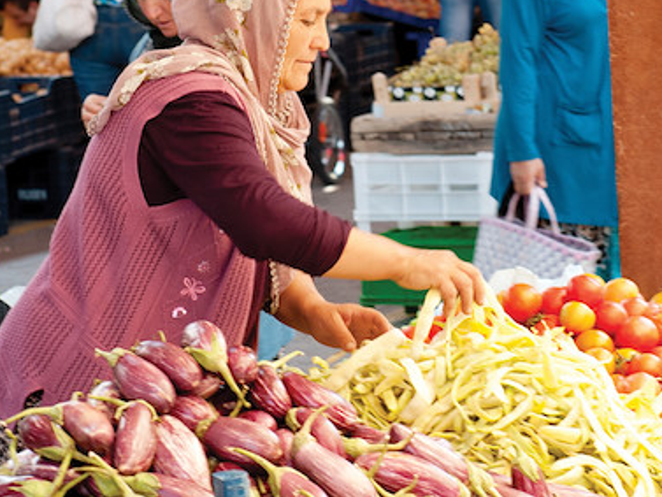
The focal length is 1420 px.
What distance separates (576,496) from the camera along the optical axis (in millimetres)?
2184

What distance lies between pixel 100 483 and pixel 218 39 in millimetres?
1101

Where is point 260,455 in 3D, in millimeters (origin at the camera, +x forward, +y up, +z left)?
(1900, -276, 93)

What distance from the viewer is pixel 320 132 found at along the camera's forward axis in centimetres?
958

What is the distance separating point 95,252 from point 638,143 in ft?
5.76

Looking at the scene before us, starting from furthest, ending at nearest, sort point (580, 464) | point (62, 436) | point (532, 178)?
point (532, 178) → point (580, 464) → point (62, 436)

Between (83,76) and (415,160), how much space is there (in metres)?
1.68

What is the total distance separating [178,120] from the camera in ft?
8.02

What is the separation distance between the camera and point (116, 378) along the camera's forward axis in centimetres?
197

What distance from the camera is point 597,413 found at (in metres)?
2.45

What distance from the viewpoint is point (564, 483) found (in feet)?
7.49

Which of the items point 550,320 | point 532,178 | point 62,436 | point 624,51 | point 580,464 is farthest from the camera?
point 532,178

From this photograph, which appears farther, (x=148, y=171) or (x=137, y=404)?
(x=148, y=171)

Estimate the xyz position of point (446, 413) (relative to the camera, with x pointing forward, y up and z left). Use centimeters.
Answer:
(242, -28, -20)

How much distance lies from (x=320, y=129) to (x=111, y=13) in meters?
2.95

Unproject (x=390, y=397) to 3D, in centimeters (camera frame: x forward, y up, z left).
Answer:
(248, -26, -10)

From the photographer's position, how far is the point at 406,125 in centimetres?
641

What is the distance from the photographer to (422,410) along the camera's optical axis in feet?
7.94

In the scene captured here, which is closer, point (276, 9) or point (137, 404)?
point (137, 404)

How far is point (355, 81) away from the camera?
10.8 meters

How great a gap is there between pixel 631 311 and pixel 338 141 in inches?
275

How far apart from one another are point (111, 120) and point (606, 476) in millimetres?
1066

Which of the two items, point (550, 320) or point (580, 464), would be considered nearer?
point (580, 464)
